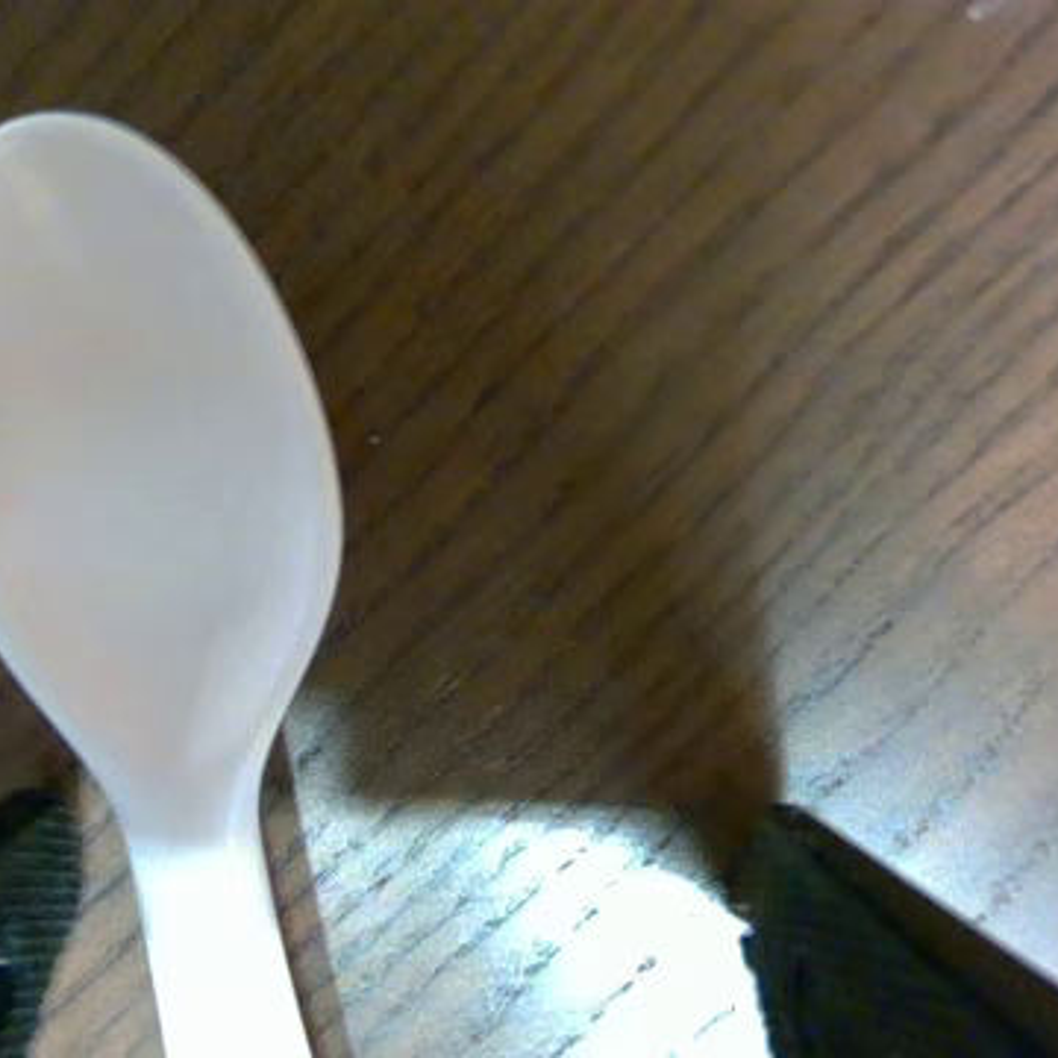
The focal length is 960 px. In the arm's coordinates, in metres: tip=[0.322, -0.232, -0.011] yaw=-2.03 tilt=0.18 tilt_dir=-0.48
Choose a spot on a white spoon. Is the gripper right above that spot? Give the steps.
White spoon: pixel (133, 559)
Going straight down, the gripper lands at: (401, 856)
Offset right in the picture: about -0.024 m
Offset up in the picture: about 0.033 m
Picture right, in the arm's axes = (cos(yaw), sin(yaw)) = (cos(-2.03), sin(-2.03)) = (-0.443, -0.896)
Picture up, in the arm's axes = (-sin(yaw), cos(yaw)) = (0.896, -0.443)
Move = offset right * picture right + offset up * picture up = -0.024 * (-0.443, -0.896) + 0.033 * (0.896, -0.443) = (0.040, 0.007) m
New position = tip + move = (0.322, -0.232) + (0.040, 0.007) = (0.362, -0.225) m
Distance to move = sqrt(0.040^2 + 0.007^2) = 0.041 m
Lined up (within 0.02 m)? 0.041 >= 0.02, so no
